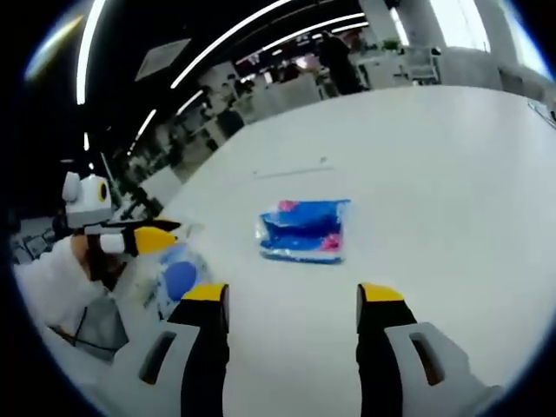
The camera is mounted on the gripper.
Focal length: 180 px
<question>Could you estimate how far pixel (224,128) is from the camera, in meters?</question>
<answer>3.446 m.</answer>
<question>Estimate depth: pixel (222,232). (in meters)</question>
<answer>0.371 m.</answer>
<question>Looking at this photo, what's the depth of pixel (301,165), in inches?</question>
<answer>16.8 in.</answer>
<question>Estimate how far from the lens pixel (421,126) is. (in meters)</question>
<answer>0.337 m.</answer>
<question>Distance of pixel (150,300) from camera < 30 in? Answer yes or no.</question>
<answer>Yes.</answer>
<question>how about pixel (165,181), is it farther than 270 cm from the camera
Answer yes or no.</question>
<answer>No.</answer>
